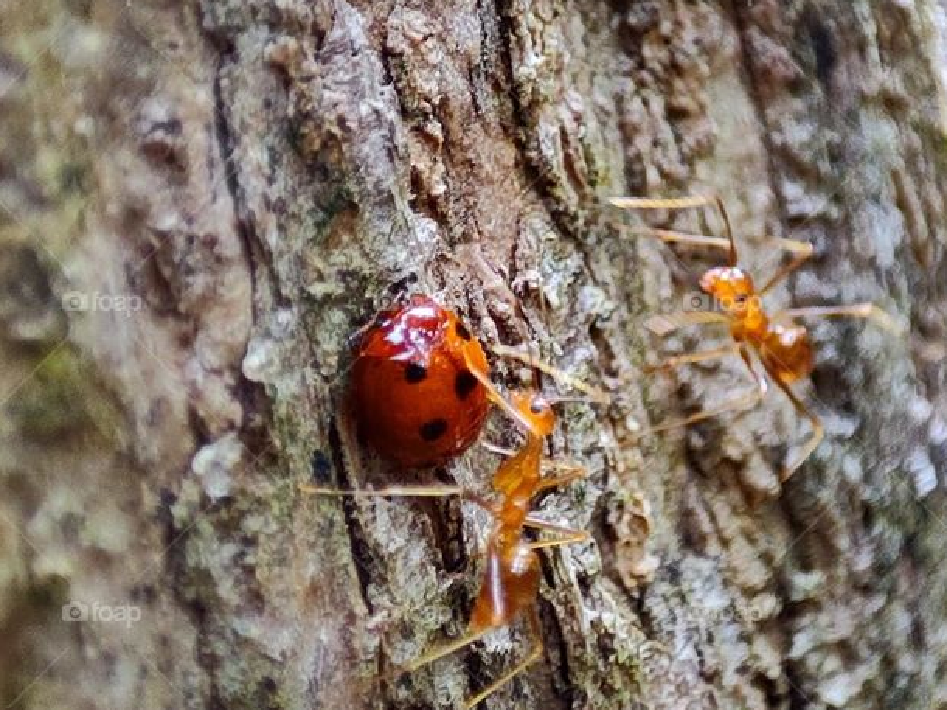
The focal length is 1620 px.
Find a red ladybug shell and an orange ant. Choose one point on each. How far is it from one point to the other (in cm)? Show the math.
Red ladybug shell: pixel (416, 386), depth ≈ 5.0 cm
Orange ant: pixel (505, 536), depth ≈ 5.5 cm
Difference across the image ≈ 0.6 cm
Depth difference = 5.5 − 5.0 = 0.5 cm
Total distance = √(difference across the image² + depth difference²) = √(0.6² + 0.5²) = 0.8 cm
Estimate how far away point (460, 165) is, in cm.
5.7
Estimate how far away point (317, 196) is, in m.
0.050
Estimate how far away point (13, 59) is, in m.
0.044
